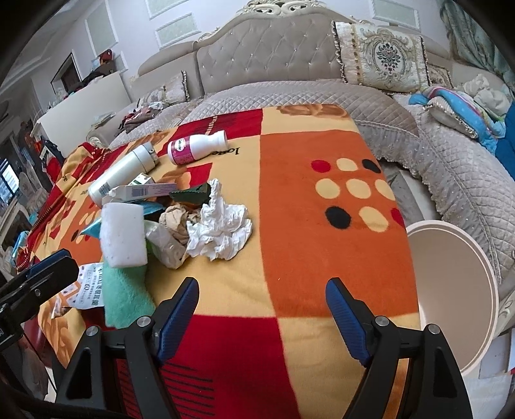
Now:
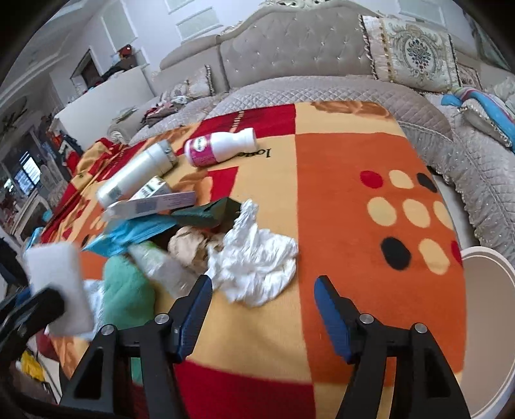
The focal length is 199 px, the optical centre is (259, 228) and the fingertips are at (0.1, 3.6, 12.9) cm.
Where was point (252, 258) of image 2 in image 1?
[224, 223]
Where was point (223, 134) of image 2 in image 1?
[200, 136]
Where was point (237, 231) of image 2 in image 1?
[212, 205]
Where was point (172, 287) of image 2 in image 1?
[163, 247]
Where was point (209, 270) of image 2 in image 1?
[191, 239]
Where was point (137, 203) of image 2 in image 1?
[133, 188]
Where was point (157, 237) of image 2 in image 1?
[149, 215]
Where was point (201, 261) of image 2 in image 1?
[184, 229]
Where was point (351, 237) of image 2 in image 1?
[301, 207]
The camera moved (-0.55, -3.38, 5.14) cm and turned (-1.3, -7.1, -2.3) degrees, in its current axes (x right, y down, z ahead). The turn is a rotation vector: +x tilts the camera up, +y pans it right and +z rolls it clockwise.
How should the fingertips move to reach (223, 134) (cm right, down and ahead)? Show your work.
Match in image 1: (200, 136)
Lens distortion: too large to triangulate
Depth ≈ 27.2 cm
Right of the camera ≈ -5.3 cm
Down from the camera ≈ -14.2 cm
Offset = (right, down, depth) - fingertips = (-5.3, -14.2, 27.2) - (0.1, 3.6, 12.9) = (-5.4, -17.8, 14.3) cm
Is that point where the fingertips would close? no
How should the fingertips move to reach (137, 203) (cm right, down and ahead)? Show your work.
Match in image 1: (133, 188)
Lens distortion: too large to triangulate
Depth ≈ 16.7 cm
Right of the camera ≈ -11.9 cm
Down from the camera ≈ -2.5 cm
Offset = (right, down, depth) - fingertips = (-11.9, -2.5, 16.7) - (0.1, 3.6, 12.9) = (-12.0, -6.1, 3.8) cm
Is that point where the fingertips would close? no
